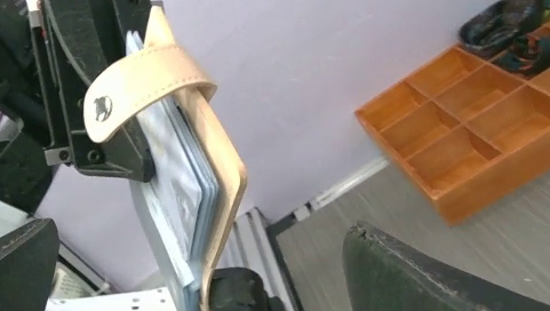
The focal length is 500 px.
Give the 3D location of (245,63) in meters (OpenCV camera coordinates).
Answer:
(-0.046, -0.133, 0.724)

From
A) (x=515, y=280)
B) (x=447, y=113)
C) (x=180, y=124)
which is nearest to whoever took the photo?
(x=180, y=124)

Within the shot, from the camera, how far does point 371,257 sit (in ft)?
0.422

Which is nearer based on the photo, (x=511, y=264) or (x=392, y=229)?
(x=511, y=264)

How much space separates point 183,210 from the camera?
0.608 ft

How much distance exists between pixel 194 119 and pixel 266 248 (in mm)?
587

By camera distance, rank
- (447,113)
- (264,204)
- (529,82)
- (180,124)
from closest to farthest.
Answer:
(180,124), (529,82), (447,113), (264,204)

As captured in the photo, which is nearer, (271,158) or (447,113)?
(447,113)

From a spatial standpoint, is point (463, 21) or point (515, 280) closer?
point (515, 280)

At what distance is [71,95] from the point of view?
0.257 m

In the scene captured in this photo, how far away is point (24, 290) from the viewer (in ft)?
0.379

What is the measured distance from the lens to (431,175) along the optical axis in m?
0.656

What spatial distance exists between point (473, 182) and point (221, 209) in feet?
1.516

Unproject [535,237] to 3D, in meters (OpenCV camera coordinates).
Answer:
(0.258, 0.083, 0.533)

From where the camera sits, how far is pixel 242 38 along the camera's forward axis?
0.706 meters

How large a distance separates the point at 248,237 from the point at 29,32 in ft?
1.731

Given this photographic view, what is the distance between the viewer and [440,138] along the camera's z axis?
645 mm

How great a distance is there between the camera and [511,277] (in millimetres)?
513

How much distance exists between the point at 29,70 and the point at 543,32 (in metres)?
0.635

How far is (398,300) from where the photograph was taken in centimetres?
11.1

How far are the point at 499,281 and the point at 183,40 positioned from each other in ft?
1.579

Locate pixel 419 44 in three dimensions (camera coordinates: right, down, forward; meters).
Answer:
(0.208, -0.164, 0.772)

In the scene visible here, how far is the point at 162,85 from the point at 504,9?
0.700 metres
